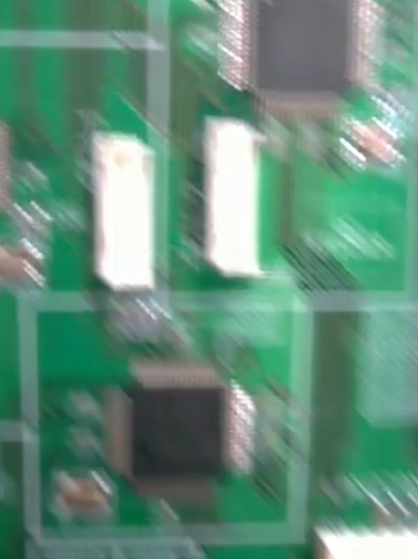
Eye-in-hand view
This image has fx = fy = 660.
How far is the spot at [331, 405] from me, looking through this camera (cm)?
6.5
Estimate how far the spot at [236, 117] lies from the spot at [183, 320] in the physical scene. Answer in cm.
1.9
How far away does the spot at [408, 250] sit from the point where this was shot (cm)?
6.4
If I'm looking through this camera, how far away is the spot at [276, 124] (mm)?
62
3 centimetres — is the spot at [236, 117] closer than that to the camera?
No.
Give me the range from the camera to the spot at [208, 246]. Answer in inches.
2.5
